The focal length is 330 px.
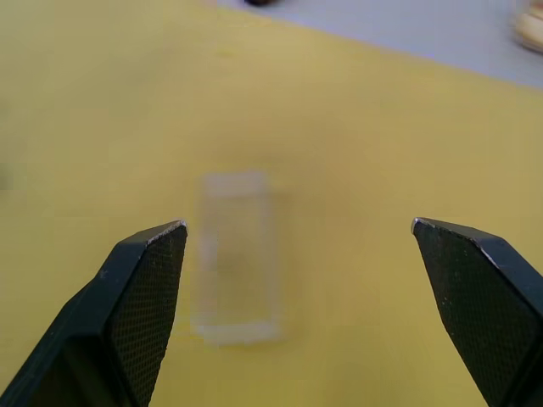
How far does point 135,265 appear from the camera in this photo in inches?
2.62

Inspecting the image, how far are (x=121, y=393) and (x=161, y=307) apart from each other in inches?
0.84

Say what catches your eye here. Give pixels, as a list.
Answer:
- cover (237, 268)

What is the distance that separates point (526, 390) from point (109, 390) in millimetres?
76

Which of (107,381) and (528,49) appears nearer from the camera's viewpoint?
(107,381)

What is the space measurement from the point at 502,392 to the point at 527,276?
0.076 feet

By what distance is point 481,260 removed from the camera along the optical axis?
0.228ft

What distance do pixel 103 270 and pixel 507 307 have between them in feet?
0.259

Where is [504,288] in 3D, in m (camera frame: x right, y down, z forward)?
(0.044, 0.017, 0.063)

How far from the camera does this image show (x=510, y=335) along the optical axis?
62 mm

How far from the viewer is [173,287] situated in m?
0.090

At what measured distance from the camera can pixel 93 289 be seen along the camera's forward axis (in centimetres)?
6.2

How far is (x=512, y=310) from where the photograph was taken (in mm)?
61

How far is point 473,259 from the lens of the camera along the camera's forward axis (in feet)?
0.238

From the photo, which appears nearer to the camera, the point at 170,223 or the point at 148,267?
the point at 148,267

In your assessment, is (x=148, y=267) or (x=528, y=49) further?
(x=528, y=49)

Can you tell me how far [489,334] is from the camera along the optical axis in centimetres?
6.8

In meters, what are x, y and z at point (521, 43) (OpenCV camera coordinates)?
(0.248, -0.158, 0.328)
